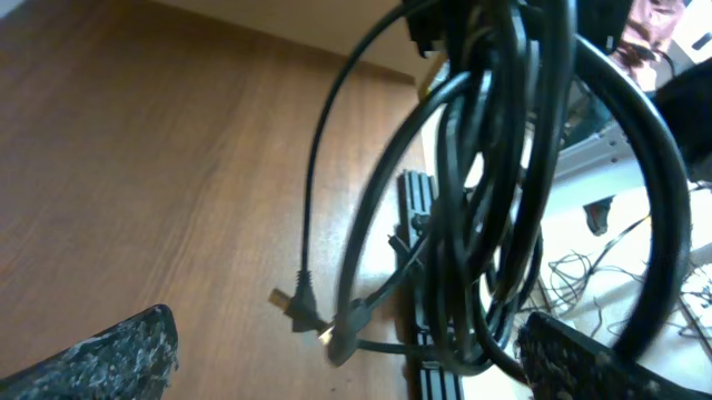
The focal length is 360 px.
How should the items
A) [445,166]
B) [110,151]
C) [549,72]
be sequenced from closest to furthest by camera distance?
[549,72] → [445,166] → [110,151]

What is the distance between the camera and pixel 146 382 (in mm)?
82

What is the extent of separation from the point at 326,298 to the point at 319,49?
622 mm

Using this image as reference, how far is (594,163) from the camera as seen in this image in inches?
13.80

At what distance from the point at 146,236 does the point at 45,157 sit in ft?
0.627

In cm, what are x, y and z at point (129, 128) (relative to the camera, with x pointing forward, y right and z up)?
(57.0, -36.1, 11.5)

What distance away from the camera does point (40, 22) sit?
647mm

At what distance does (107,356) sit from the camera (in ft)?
0.222

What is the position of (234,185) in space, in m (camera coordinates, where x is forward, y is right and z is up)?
(0.568, -0.193, 0.025)

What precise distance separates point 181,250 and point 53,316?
0.146 m

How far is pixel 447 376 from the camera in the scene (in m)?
0.473

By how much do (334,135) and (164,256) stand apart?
14.69 inches

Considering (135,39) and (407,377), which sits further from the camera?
(135,39)

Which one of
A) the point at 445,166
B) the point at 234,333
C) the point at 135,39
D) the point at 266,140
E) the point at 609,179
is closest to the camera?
the point at 445,166

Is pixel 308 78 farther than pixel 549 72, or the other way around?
pixel 308 78

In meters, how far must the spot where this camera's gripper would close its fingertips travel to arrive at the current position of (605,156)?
0.356

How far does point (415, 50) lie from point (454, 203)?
33.88 inches

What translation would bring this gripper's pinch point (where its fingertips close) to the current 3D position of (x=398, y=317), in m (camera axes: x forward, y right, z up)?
(0.425, 0.062, -0.134)

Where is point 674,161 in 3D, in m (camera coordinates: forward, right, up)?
(0.072, 0.065, 0.008)

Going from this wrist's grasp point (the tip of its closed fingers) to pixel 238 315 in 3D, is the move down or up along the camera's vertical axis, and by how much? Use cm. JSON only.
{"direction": "down", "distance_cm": 11.1}

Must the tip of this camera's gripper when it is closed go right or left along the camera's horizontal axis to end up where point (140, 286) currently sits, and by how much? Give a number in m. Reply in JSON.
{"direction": "left", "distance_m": 0.264}

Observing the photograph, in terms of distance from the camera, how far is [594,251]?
5.589 ft

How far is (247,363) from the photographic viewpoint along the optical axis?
42.5cm

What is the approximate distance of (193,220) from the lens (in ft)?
1.676

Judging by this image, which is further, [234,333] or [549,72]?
[234,333]

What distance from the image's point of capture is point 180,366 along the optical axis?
404 millimetres

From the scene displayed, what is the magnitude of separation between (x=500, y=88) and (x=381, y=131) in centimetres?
67.2
